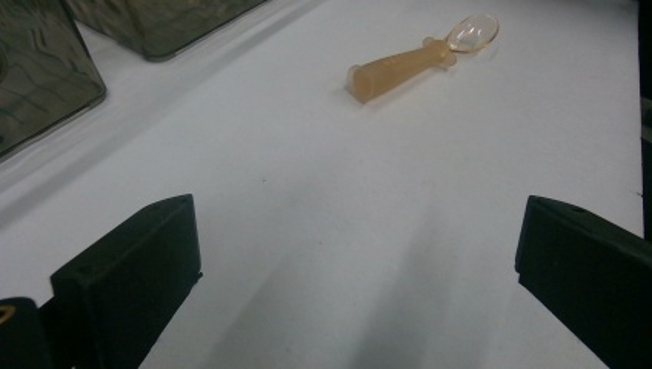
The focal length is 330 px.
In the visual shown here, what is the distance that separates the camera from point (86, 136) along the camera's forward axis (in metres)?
0.16

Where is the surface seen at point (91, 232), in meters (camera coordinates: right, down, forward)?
(-0.090, 0.019, 0.127)

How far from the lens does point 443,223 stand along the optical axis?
148mm

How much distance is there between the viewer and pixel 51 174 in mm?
142

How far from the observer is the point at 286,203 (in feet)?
0.48

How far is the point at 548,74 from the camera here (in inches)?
9.13

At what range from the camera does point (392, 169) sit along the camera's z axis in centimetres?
16.3

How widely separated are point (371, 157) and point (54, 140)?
0.489 feet

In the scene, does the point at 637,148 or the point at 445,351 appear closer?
the point at 445,351

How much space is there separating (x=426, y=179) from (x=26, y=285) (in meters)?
0.16

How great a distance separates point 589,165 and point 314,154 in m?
0.15

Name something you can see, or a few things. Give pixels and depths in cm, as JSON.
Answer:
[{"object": "orange-handled plastic spoon", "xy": [419, 59], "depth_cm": 20.4}]

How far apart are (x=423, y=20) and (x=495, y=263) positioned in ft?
0.67

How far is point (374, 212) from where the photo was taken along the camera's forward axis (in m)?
0.15

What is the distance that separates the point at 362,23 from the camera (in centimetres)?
24.8

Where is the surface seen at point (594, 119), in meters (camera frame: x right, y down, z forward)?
(0.168, -0.040, 0.206)

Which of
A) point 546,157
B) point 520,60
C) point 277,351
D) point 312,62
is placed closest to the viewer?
point 277,351

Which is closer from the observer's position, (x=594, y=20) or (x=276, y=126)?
(x=276, y=126)
